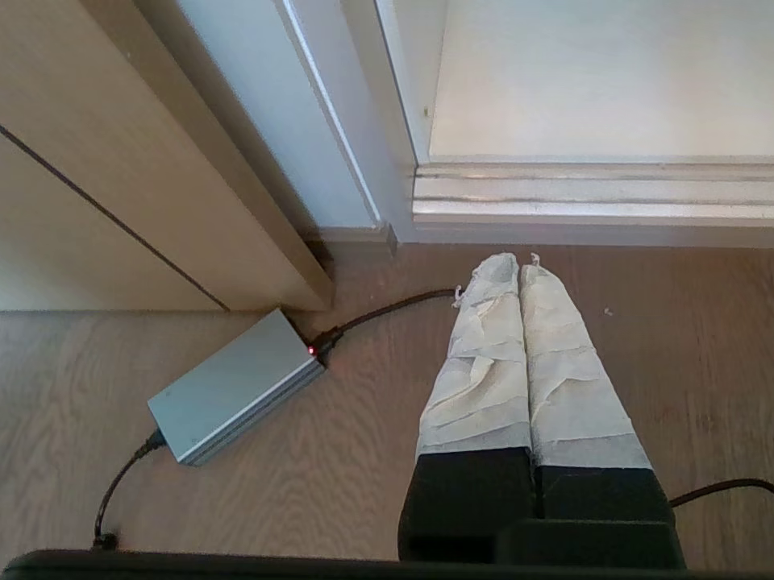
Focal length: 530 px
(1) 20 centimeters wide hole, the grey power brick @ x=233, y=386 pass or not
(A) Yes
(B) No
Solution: (A)
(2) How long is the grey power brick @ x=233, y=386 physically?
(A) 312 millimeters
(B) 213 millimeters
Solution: (B)
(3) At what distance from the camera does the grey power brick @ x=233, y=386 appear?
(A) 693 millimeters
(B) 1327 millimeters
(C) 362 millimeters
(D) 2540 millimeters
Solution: (A)
